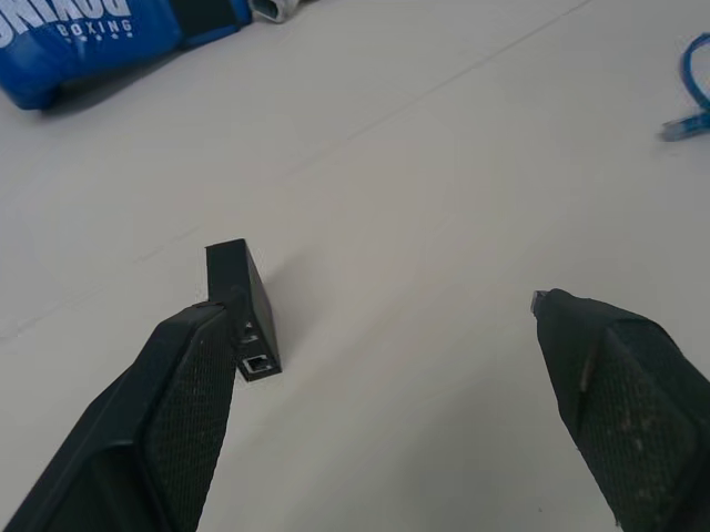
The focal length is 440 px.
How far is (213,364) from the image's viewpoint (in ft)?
0.264

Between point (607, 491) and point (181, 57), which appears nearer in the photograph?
point (607, 491)

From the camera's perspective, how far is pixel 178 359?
0.068 m

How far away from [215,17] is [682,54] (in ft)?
1.395

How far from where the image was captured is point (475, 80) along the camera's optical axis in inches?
13.76

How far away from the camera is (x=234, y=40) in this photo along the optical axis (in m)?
0.482

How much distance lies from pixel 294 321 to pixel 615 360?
173mm

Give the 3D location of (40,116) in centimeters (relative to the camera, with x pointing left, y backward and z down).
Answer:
(31.4, -43.4, -15.2)

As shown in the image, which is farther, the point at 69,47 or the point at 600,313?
the point at 69,47

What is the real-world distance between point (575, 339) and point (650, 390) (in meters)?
0.020

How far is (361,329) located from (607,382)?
0.488ft

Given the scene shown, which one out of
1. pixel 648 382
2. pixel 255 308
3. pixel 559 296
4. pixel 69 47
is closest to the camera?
pixel 648 382

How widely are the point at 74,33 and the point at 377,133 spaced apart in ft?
0.985

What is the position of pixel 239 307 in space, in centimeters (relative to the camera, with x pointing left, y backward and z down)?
(2.6, -9.8, 0.9)

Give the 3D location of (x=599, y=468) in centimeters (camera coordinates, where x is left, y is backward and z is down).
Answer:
(-4.2, -7.4, 3.4)

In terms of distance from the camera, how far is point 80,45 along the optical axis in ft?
1.307

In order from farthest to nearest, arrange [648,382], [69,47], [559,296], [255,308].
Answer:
[69,47], [255,308], [559,296], [648,382]

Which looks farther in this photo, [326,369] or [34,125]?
[34,125]

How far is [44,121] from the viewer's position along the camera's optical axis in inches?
16.80

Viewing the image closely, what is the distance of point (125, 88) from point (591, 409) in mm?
507

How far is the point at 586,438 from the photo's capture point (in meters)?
0.078

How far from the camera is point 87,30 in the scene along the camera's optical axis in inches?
15.57

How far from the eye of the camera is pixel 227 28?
0.466m
